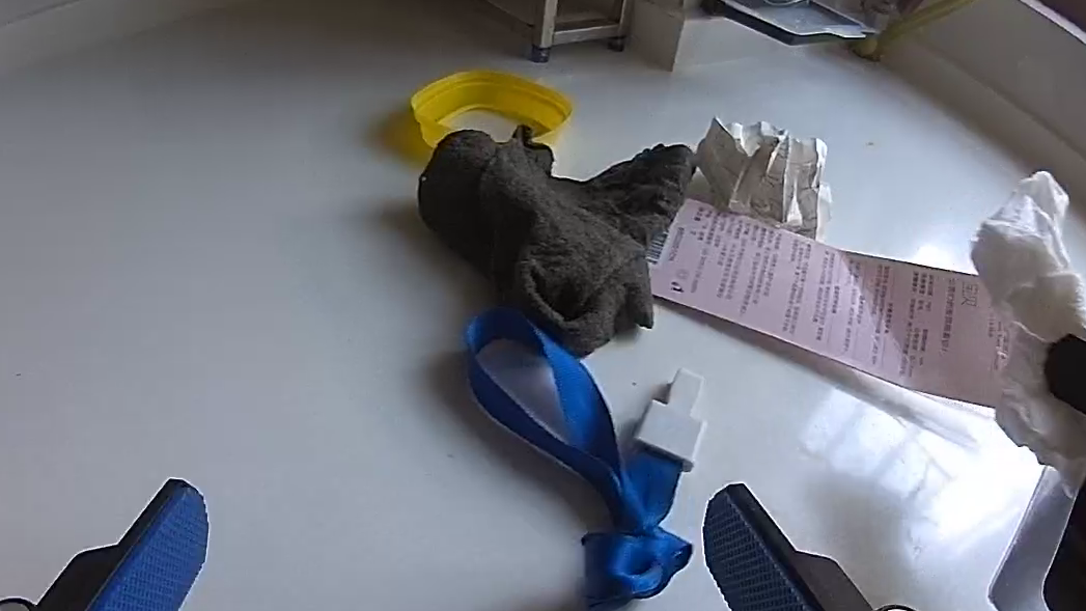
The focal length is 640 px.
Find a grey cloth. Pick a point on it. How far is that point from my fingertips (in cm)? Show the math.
Where the fingertips would meet: at (455, 475), depth ≈ 13.1 cm
Grey cloth: at (562, 250), depth ≈ 20.5 cm
Forward = object depth - fingertip depth = 20.5 - 13.1 = 7.4 cm
Right of the fingertips ≈ 3.5 cm
Down from the fingertips ≈ -5.4 cm
Distance = sqrt(forward^2 + right^2 + down^2) = sqrt(7.4^2 + 3.5^2 + (-5.4)^2) = 9.8 cm
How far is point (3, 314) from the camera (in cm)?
20.7
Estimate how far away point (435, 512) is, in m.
0.168
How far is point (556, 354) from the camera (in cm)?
19.3
